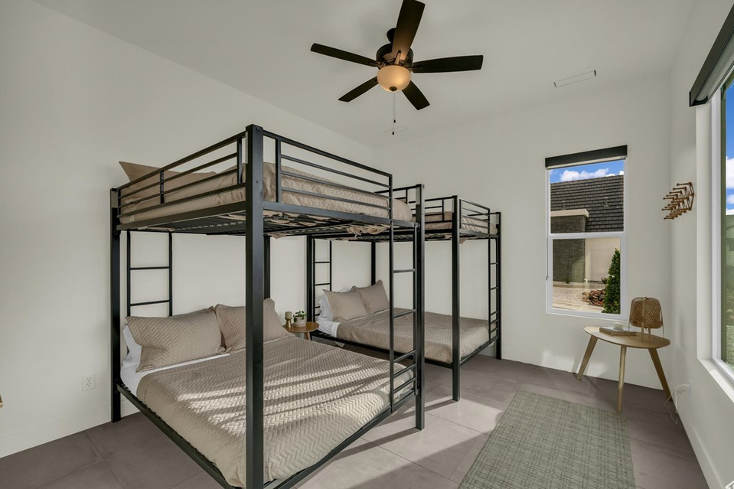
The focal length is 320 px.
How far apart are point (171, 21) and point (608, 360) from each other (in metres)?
4.95

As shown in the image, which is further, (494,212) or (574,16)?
(494,212)

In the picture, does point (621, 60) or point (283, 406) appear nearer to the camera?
point (283, 406)

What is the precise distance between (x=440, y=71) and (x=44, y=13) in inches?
110

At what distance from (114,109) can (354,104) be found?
2234 millimetres

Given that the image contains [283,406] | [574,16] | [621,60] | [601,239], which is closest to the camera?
[283,406]

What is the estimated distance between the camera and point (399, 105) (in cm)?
372

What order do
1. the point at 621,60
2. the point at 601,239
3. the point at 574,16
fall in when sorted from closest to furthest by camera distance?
the point at 574,16 → the point at 621,60 → the point at 601,239

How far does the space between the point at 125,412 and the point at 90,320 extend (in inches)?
32.0

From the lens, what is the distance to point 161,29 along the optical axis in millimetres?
2475

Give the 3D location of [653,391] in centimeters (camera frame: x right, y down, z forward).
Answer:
(272, 140, 303)

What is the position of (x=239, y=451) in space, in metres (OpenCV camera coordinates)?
(-0.57, 0.92, 1.42)

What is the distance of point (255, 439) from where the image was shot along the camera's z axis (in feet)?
4.41

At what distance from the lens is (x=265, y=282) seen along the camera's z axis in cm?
356

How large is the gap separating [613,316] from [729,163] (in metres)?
2.07

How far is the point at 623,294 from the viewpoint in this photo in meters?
3.32

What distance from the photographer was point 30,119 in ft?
7.23

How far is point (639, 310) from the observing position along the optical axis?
2851mm

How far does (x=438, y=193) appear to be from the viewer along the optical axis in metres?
4.61

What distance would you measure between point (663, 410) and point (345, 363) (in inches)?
105

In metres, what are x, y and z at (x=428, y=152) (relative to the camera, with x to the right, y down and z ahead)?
(0.89, -1.33, 4.70)

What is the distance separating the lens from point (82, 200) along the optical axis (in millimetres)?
2423

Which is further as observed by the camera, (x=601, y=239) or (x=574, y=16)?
(x=601, y=239)
